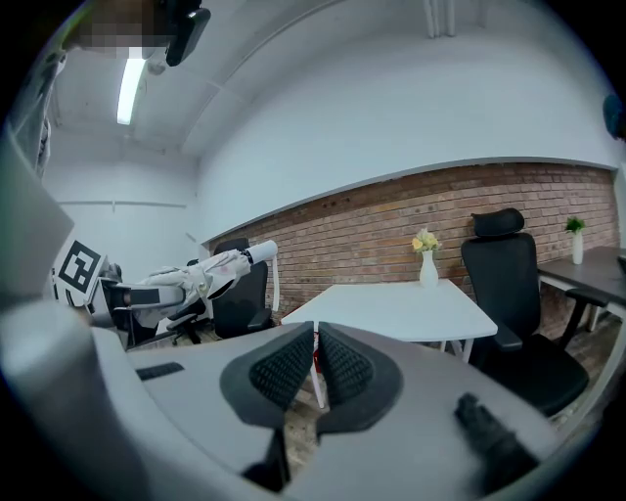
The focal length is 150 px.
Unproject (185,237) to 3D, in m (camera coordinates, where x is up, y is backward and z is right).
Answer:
(0.235, -2.193, -2.378)

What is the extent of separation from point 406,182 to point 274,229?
1.221 m

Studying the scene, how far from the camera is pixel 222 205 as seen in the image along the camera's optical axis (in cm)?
177.5

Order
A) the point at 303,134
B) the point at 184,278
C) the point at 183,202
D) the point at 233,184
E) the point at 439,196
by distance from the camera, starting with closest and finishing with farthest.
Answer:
the point at 184,278, the point at 439,196, the point at 303,134, the point at 233,184, the point at 183,202

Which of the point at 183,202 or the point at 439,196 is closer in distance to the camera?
the point at 439,196

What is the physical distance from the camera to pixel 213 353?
5.6 cm

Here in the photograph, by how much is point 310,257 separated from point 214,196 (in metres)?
1.839

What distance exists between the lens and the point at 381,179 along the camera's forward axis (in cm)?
85.5

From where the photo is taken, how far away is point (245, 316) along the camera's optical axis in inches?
38.60

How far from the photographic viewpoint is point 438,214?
759 mm

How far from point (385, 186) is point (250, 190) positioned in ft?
4.235

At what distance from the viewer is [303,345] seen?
0.090 meters

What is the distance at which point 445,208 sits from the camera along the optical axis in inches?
28.86

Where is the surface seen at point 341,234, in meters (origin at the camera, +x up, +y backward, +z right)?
(0.119, -1.105, 0.202)

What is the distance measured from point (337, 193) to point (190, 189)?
3001 millimetres

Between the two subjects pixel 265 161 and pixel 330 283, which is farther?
pixel 265 161

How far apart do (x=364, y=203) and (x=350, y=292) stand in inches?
24.57

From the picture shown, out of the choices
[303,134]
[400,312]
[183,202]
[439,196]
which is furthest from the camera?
[183,202]

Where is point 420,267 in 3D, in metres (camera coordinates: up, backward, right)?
(-0.114, -0.838, 0.679)

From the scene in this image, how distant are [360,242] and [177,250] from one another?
2953 millimetres

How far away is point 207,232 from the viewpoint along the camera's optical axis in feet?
6.823

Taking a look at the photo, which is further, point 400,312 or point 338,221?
point 338,221

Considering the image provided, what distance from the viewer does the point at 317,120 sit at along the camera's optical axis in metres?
0.981
